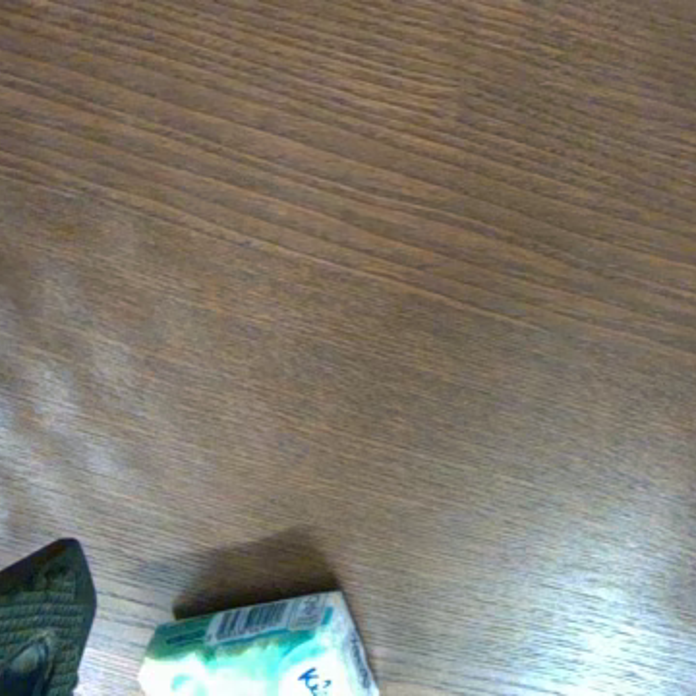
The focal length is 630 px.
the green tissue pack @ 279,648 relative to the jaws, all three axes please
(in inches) left 1.6 inches, down 4.4 inches and forward 2.9 inches
